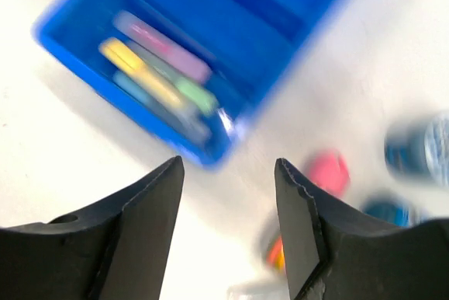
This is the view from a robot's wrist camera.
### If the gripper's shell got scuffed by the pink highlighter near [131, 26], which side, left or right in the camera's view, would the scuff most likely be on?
left

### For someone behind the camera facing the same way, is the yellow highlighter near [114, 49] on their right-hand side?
no

